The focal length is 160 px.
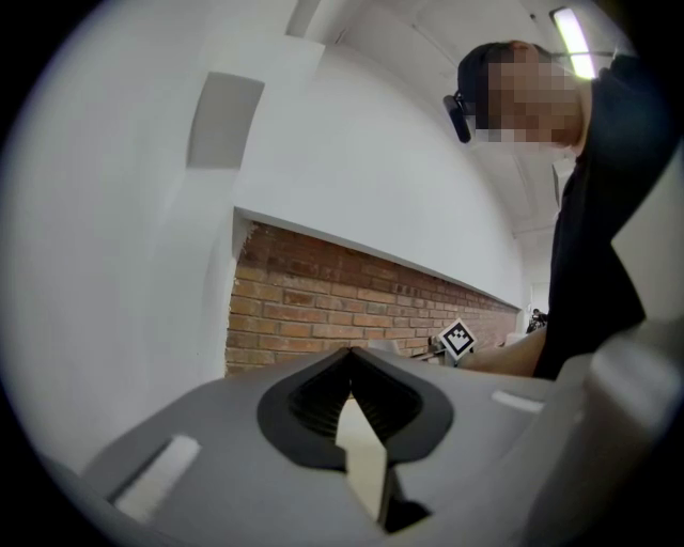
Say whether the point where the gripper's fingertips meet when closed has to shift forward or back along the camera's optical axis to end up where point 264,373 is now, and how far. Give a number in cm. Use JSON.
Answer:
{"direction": "back", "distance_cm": 3.9}

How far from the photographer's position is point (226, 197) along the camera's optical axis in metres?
0.314

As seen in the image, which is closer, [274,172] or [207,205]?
[207,205]

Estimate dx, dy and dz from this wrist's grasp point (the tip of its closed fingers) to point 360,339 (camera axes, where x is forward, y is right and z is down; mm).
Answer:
(572, 75, 237)

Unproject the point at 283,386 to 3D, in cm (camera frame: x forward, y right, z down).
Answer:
(6.2, -2.6, 5.1)

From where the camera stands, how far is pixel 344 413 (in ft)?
1.748

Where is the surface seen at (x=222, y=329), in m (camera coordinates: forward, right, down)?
(0.438, -0.385, 0.181)

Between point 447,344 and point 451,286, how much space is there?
3.197ft

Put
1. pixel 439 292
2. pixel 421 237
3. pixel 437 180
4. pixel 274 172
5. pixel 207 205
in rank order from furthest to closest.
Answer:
pixel 439 292
pixel 437 180
pixel 421 237
pixel 274 172
pixel 207 205

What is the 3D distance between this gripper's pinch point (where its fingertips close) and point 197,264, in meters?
0.376

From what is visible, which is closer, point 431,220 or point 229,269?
point 229,269

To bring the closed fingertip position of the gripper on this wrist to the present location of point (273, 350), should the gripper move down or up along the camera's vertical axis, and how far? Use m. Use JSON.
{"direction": "down", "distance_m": 0.224}

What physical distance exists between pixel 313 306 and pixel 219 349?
0.359m

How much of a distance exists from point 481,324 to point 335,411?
6.481 ft

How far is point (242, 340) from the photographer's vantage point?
18.82 inches

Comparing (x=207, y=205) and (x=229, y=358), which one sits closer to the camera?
(x=207, y=205)

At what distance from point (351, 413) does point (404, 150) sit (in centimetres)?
125.9

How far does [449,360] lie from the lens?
265 mm

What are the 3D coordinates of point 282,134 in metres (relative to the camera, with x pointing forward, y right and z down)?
(0.415, -0.194, -0.460)

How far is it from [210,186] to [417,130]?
1.175 m

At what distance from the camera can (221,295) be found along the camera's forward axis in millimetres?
423

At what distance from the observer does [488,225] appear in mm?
1240

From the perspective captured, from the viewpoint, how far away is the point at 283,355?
0.535 meters

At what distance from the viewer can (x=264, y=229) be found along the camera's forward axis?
53.5 cm

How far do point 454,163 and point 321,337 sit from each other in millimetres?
1544

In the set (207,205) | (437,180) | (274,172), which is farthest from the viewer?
(437,180)

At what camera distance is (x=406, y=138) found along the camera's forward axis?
2.332 ft
